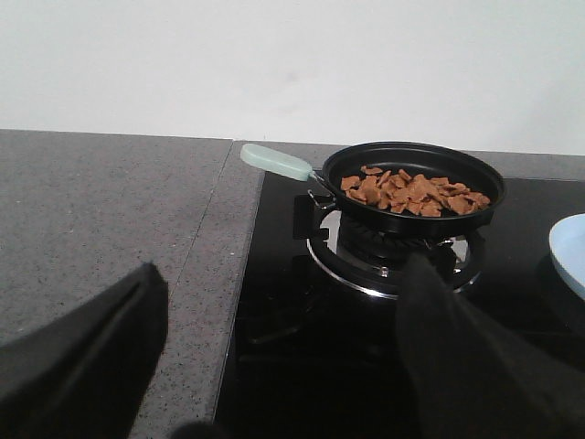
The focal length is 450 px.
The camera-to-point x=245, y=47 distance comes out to 64.4 cm.
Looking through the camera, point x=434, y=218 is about 35.5 cm away.
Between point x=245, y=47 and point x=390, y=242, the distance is 37.7 cm.
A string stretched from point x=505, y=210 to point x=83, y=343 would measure 55.5 cm.
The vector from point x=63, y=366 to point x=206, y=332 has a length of 31.0 cm.
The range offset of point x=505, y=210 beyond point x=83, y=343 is 47.1 cm.
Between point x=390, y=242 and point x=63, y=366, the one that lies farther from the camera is point x=390, y=242.
